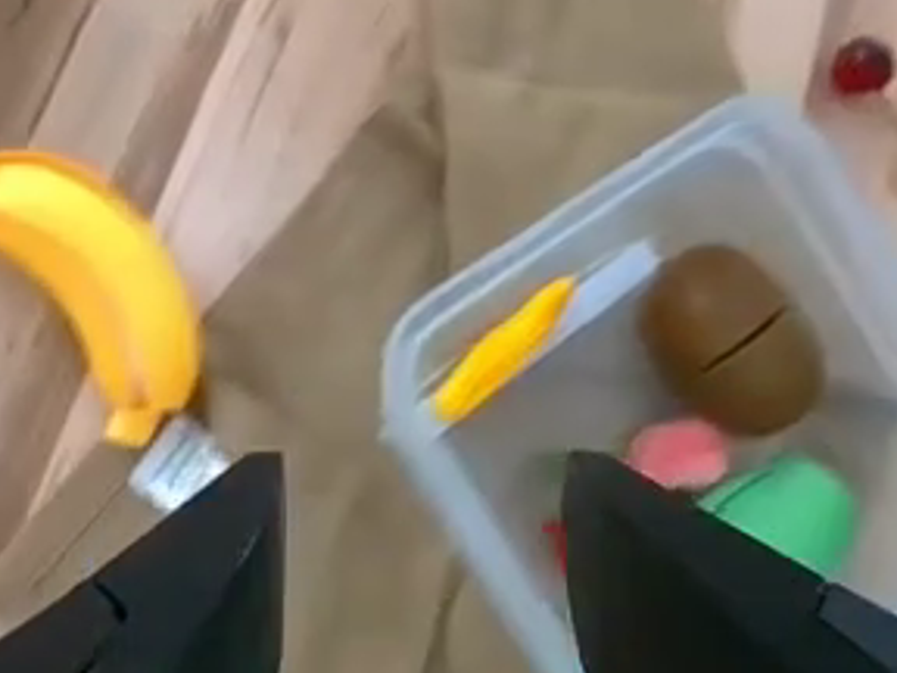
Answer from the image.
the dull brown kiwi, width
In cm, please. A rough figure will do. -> 5 cm.
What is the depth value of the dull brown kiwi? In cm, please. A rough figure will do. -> 32 cm.
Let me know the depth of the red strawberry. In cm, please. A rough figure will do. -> 33 cm.
